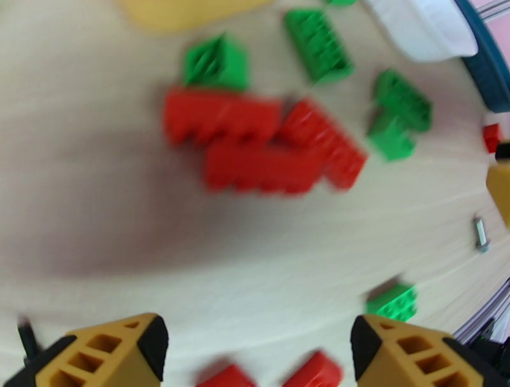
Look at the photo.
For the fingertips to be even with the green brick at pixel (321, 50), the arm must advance 146 millimetres.
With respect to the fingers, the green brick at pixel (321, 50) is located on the right.
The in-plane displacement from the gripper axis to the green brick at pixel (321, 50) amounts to 47 millimetres to the right and 103 millimetres up.
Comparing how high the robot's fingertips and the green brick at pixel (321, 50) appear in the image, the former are lower.
